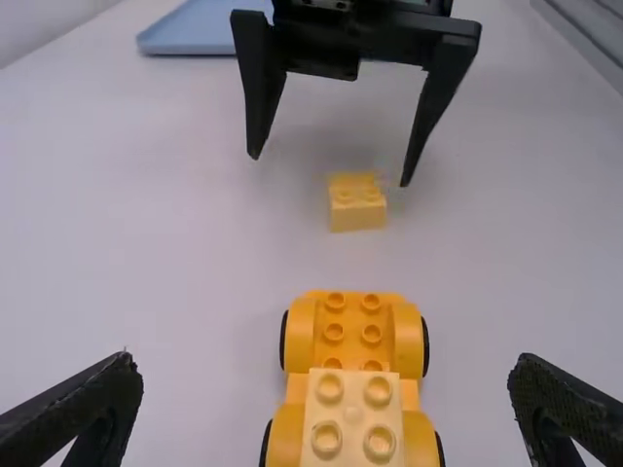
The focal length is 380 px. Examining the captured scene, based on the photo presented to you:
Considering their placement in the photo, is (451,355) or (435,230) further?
(435,230)

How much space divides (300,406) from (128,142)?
27.9 cm

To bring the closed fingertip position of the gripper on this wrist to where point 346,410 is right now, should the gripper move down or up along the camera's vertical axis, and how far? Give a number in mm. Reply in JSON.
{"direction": "down", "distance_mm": 22}

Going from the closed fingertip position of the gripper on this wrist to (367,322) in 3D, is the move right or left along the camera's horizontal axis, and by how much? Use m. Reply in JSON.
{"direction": "right", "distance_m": 0.020}

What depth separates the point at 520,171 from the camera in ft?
0.91

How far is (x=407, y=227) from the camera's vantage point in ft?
0.78

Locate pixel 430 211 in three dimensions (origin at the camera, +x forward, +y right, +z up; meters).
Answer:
(0.249, 0.072, 0.017)

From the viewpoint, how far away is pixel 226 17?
0.55 m

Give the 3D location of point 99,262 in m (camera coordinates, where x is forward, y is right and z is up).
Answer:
(0.224, -0.131, -0.015)

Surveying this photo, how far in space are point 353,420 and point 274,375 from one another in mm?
61

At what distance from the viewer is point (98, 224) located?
0.25 meters

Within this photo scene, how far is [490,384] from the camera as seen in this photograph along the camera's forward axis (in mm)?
167

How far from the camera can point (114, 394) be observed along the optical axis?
0.08 m

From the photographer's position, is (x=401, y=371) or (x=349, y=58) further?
(x=349, y=58)

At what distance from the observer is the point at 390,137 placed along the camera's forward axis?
0.31 m

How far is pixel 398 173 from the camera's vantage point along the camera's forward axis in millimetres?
278

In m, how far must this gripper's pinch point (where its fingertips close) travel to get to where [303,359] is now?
0.06

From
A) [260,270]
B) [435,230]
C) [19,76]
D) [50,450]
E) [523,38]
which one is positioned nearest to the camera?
[50,450]

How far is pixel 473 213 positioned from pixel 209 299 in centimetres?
17.1

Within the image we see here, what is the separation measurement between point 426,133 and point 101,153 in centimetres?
25.8

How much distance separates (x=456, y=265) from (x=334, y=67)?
0.15 m

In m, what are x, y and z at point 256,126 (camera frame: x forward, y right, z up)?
(0.223, -0.037, 0.065)

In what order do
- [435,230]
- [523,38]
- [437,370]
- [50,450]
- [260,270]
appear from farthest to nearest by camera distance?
[523,38], [435,230], [260,270], [437,370], [50,450]

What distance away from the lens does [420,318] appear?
156 millimetres

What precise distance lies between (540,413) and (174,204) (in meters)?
0.24

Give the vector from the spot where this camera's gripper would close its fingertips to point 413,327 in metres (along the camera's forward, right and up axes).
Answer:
(0.057, 0.037, -0.002)

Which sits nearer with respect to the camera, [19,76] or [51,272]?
[51,272]
